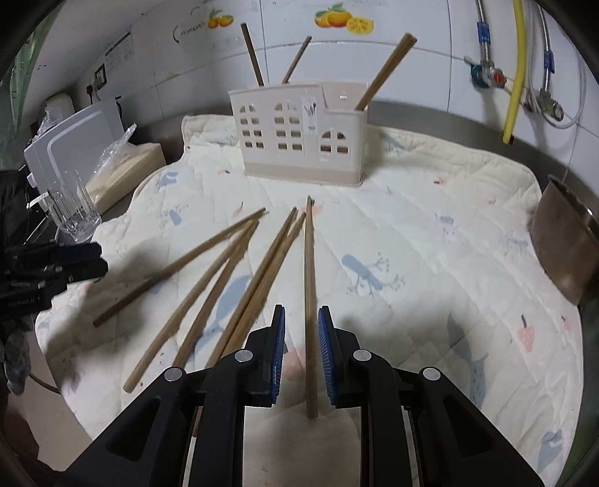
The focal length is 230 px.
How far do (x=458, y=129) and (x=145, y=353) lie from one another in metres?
0.50

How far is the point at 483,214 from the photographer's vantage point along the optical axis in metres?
0.25

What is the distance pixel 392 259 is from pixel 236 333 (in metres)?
0.15

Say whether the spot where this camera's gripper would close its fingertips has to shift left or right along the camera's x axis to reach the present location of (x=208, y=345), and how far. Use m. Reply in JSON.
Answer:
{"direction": "left", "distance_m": 0.069}

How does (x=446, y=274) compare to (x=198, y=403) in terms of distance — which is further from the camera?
(x=446, y=274)

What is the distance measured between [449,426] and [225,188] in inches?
14.28

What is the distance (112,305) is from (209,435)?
8.91 inches

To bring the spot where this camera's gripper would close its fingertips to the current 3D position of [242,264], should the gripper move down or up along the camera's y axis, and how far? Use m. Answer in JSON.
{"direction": "up", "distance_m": 0.027}

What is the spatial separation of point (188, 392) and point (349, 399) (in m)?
0.06

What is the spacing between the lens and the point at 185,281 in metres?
0.20

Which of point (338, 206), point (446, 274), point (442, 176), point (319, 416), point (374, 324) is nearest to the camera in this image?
point (319, 416)

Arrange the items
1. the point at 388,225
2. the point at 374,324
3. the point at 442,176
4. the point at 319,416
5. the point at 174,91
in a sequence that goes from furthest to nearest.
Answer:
1. the point at 174,91
2. the point at 442,176
3. the point at 388,225
4. the point at 374,324
5. the point at 319,416

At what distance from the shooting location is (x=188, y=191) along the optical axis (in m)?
0.34

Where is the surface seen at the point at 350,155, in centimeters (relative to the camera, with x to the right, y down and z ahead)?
(6.7, -12.8, 27.4)

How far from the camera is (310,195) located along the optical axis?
293 millimetres

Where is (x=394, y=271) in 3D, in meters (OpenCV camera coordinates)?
(0.085, 0.014, 0.193)

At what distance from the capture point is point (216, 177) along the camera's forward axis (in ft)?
1.19

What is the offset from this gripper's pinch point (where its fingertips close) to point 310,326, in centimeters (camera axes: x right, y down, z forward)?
(0.8, 1.6, 3.3)

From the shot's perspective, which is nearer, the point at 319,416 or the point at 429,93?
the point at 319,416

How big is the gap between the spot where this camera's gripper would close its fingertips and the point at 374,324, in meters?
0.06

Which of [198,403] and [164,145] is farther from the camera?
[164,145]

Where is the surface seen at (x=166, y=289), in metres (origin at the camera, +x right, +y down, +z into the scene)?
(-0.130, 0.033, 0.197)

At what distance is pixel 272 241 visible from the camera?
234 mm

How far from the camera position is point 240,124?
29.7cm

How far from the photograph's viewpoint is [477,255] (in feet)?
0.64

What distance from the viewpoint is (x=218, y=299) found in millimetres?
184

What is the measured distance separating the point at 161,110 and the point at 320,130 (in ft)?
1.62
